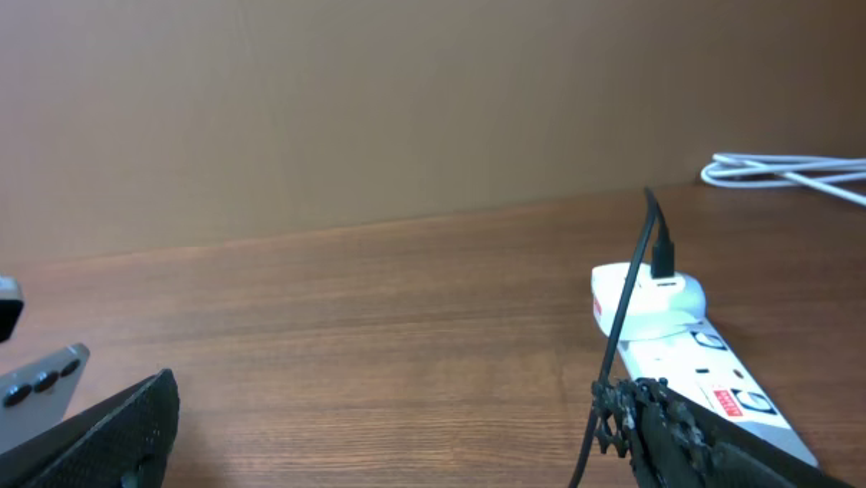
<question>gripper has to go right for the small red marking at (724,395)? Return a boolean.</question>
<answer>true</answer>
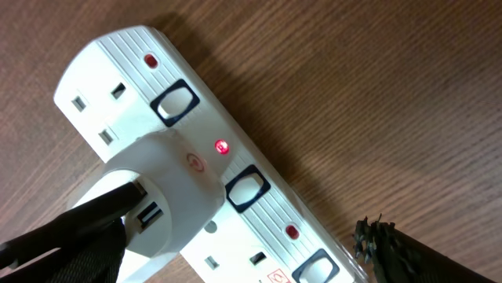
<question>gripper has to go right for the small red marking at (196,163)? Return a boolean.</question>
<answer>false</answer>
